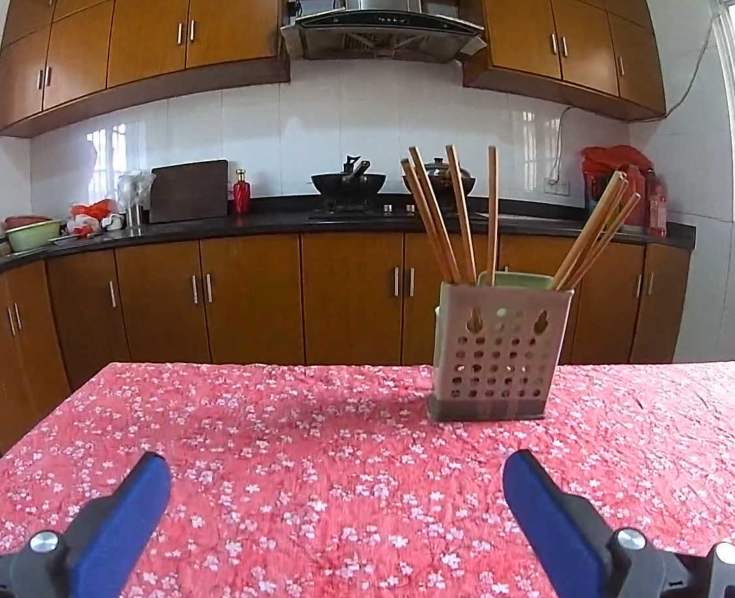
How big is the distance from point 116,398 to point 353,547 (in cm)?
33.7

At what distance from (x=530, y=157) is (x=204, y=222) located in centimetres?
164.9

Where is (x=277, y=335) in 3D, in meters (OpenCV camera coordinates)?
(-0.337, 0.135, 1.481)

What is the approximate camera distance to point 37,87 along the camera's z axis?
1272 mm

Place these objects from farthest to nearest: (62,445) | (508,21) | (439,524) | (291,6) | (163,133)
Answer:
(163,133)
(291,6)
(508,21)
(62,445)
(439,524)

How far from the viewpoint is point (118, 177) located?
177.7 cm

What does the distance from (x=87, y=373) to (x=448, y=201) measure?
173.8cm

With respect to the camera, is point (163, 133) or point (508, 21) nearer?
point (508, 21)

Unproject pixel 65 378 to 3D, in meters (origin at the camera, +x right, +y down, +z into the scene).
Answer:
(-1.348, 0.320, 1.413)

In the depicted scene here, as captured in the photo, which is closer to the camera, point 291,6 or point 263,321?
point 263,321

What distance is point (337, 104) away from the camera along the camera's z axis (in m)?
1.812

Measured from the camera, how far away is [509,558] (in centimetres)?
21.0

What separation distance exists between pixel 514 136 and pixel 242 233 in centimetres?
146.4

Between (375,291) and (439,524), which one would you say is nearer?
(439,524)

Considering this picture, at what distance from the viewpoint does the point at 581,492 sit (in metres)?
0.268

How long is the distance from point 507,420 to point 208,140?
1917mm

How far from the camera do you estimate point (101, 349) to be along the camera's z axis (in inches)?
56.20

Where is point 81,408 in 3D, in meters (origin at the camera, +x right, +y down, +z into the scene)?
(-0.330, 0.118, 0.368)

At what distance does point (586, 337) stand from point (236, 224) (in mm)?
1532

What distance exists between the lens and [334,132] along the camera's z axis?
72.42 inches

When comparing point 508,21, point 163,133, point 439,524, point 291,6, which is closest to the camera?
point 439,524

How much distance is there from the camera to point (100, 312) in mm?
1387

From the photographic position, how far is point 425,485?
288 millimetres
